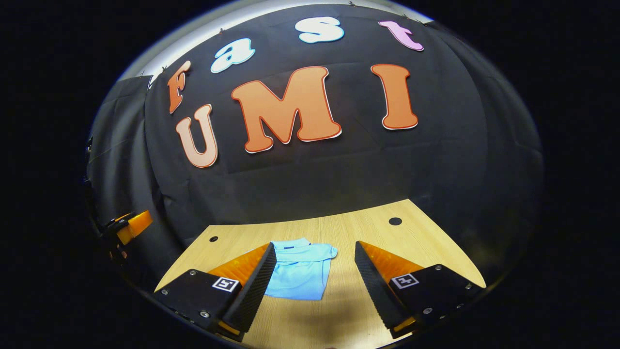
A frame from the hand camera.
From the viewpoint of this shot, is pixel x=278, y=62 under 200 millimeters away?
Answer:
nope
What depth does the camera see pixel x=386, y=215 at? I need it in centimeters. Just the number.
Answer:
57.0
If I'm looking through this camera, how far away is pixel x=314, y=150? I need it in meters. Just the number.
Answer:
0.536
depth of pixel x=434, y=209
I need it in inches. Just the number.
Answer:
26.1
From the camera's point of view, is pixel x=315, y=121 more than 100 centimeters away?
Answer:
nope
